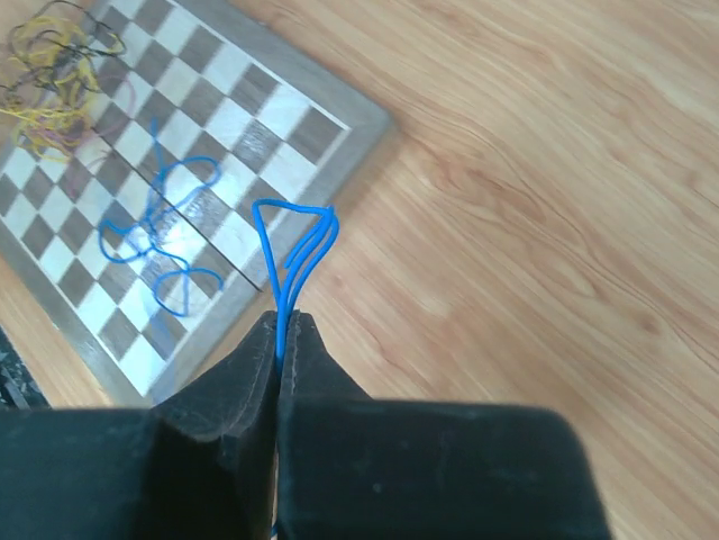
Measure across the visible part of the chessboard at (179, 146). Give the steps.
Real size ≈ 28.5 cm
Opposite edges: (48, 314), (270, 32)
Size in pixels = sqrt((270 - 48)^2 + (314 - 32)^2) = 359 px
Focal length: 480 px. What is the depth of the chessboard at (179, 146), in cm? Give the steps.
Distance = focal length * real size / size in pixels = 480 * 28.5 / 359 = 38.1 cm
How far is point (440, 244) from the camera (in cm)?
31.1
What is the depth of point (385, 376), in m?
0.317
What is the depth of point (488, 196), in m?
0.303
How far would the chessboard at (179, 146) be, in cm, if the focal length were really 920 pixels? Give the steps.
Distance = focal length * real size / size in pixels = 920 * 28.5 / 359 = 73.0 cm
